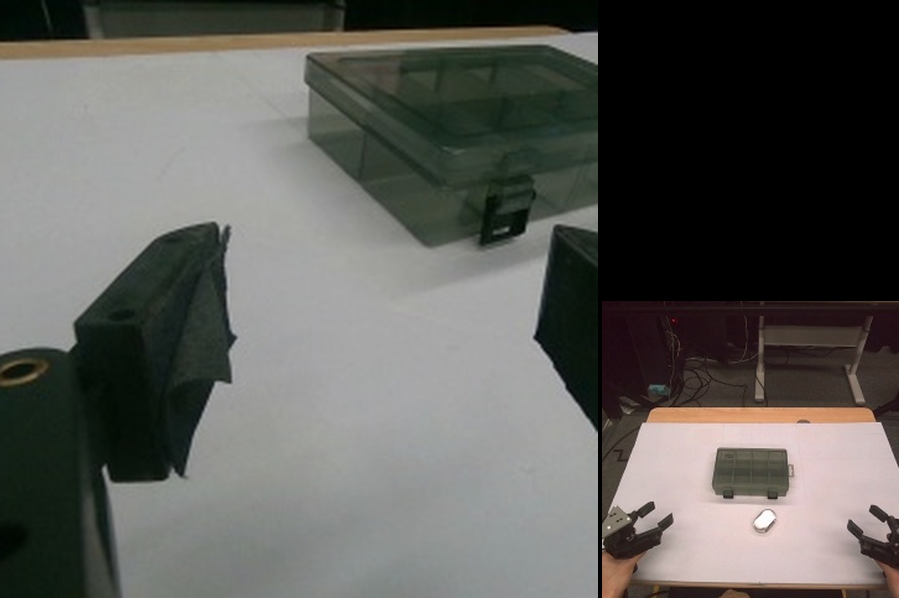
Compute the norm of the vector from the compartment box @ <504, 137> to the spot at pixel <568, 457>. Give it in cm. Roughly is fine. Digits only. 14
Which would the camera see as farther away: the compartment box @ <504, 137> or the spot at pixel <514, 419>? compartment box @ <504, 137>
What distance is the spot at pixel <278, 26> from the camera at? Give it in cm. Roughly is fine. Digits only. 166
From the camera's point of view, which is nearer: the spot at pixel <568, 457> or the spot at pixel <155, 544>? spot at pixel <155, 544>
